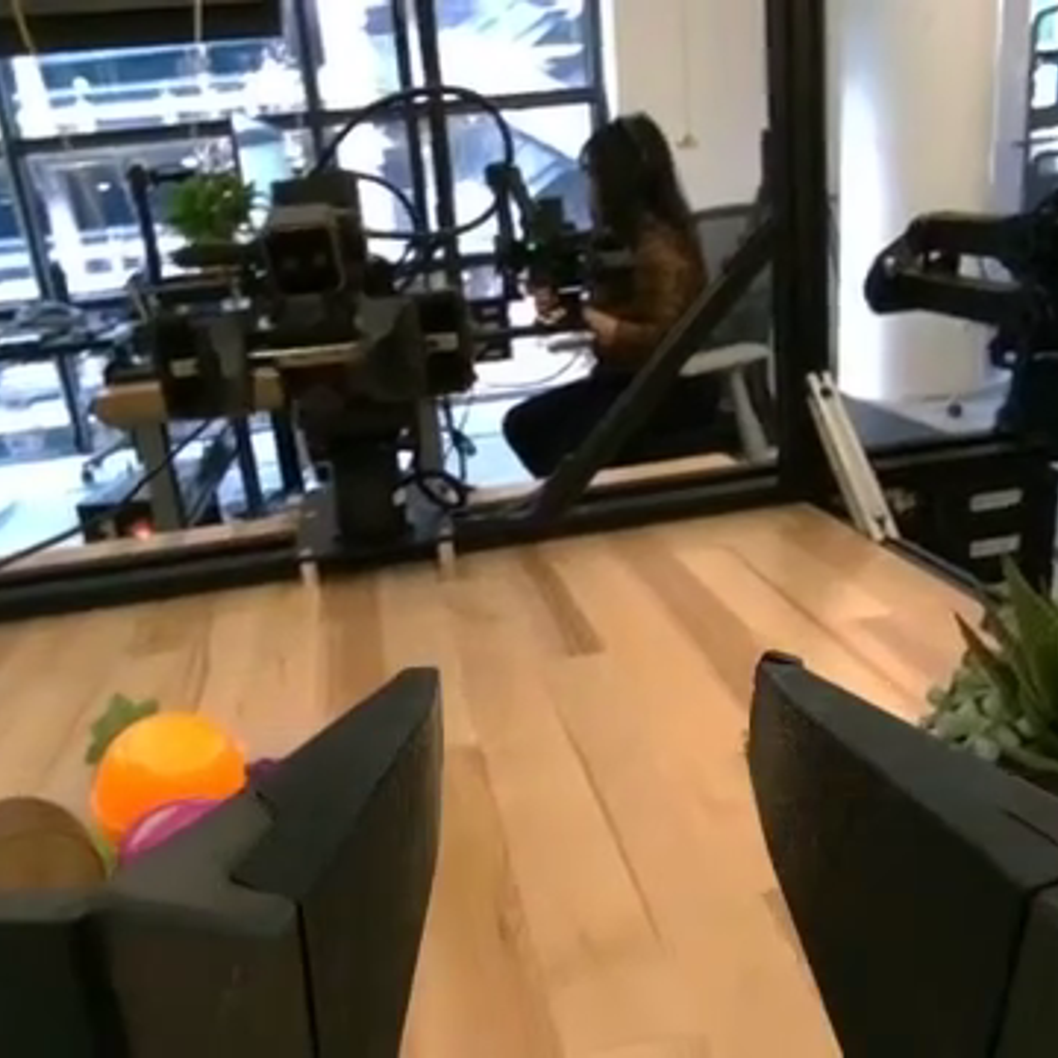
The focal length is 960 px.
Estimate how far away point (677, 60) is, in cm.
395.5
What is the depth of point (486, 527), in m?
0.77
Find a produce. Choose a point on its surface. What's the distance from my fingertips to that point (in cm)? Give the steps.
Where the fingertips would meet: at (589, 706), depth ≈ 11.0 cm
Produce: at (154, 777), depth ≈ 32.4 cm
Ahead = object depth - fingertip depth = 32.4 - 11.0 = 21.4 cm
Right of the fingertips ≈ -12.8 cm
Down from the fingertips ≈ 6.2 cm
Distance = √(ahead² + right² + down²) = √(21.4² + (-12.8)² + 6.2²) = 25.7 cm
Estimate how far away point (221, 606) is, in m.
0.71
